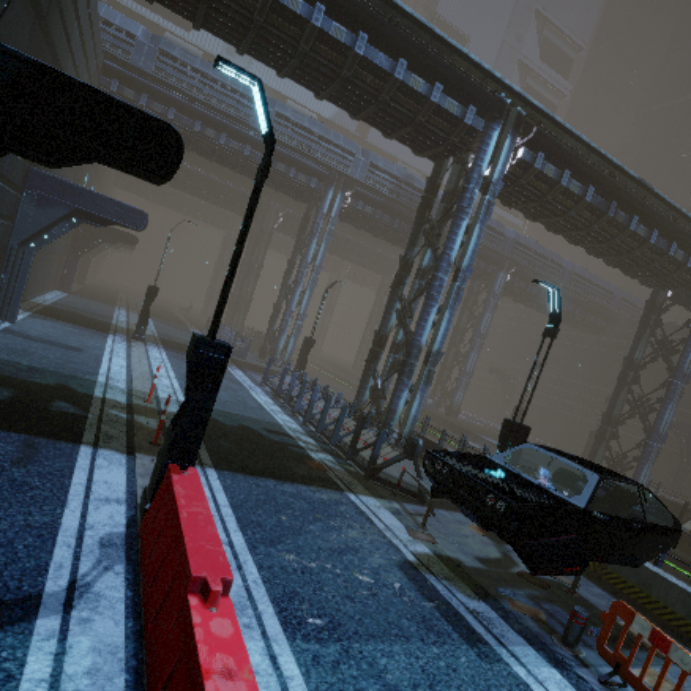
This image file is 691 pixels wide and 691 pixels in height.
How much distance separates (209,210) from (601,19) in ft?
198

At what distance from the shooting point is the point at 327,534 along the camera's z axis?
312 inches

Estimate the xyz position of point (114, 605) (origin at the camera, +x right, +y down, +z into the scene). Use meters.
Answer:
(-2.19, 2.48, 4.67)

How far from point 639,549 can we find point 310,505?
17.8 feet

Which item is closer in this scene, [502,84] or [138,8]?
[502,84]

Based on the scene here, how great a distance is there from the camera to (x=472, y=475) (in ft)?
23.7

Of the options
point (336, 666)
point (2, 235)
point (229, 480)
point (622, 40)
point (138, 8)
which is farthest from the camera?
point (622, 40)

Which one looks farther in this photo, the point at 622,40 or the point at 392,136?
the point at 622,40

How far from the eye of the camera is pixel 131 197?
7560cm

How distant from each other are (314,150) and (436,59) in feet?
49.2

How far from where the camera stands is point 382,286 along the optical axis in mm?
52279

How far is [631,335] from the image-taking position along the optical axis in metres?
39.8

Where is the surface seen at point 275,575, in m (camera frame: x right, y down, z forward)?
(-0.87, 2.89, 6.11)

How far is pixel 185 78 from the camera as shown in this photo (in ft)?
87.0

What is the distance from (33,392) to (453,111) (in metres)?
14.0

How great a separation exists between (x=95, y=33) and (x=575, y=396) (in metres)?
40.1

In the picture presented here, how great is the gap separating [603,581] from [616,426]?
1788cm

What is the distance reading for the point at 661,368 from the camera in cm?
3671

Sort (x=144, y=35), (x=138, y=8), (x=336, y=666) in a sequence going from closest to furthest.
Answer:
(x=336, y=666) → (x=144, y=35) → (x=138, y=8)

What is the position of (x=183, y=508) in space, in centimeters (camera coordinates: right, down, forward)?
(-162, 166, 500)

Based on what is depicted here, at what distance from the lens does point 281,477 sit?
1006 centimetres

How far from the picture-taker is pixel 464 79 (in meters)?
16.0
